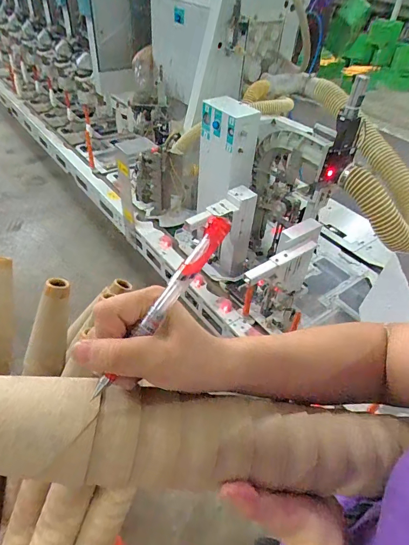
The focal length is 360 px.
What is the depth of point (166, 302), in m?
0.242
